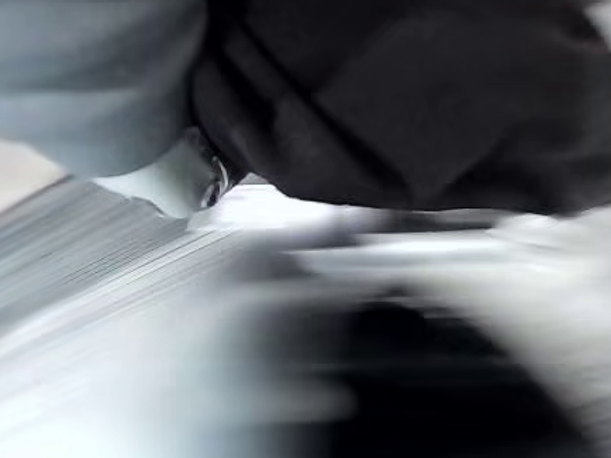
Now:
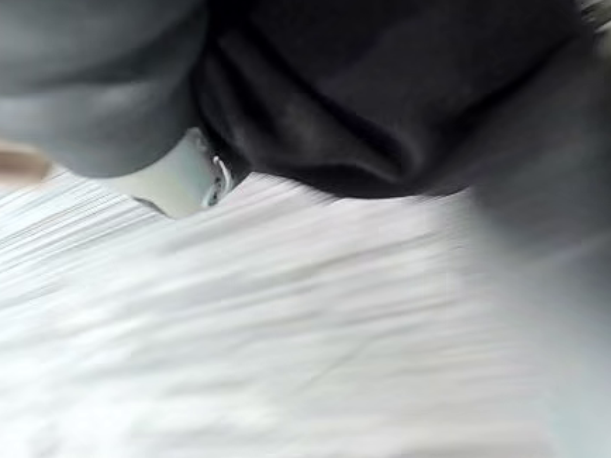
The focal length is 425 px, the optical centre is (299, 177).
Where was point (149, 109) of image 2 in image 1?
on the gripper
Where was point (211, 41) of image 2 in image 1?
on the gripper
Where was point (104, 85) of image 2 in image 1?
on the gripper
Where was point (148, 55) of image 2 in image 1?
on the gripper
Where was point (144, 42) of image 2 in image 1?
on the gripper
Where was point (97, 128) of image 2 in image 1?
on the gripper
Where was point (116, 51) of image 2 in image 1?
on the gripper
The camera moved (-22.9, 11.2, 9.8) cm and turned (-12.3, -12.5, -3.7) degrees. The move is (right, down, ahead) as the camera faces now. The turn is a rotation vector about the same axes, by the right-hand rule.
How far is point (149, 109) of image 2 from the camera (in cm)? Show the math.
Match in image 1: it moves with the camera, so can't triangulate
Depth by eye ≈ 10.4 cm
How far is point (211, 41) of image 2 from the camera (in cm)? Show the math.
Match in image 1: it moves with the camera, so can't triangulate
Depth by eye ≈ 10.5 cm
